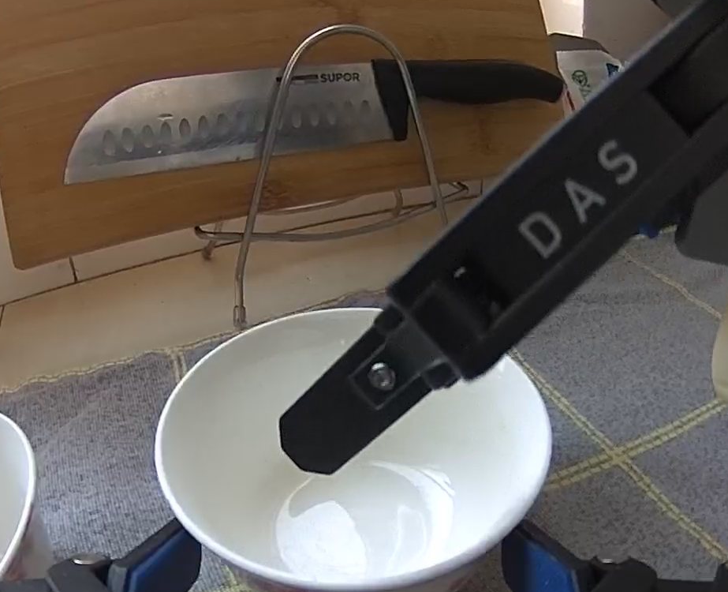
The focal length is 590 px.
What's the z-distance of pixel (128, 507) from the camera? Round it. Say it as you would aloud.
nineteen centimetres
Compute the norm of the vector from pixel (416, 58) to pixel (128, 507). Round it. Say it as you would aloud.
twenty-eight centimetres
So how far is pixel (381, 515) from pixel (535, 305)? Round it. Say it as you would aloud.
eleven centimetres
pixel (416, 58) vs pixel (381, 515), which is further away
pixel (416, 58)
Nearer to camera: pixel (183, 539), or pixel (606, 545)?
pixel (183, 539)
Pixel (115, 296) closer than 14 centimetres to the lens?
no
camera to pixel (535, 305) distance pls
Round it. Say it as you would aloud.
eight centimetres
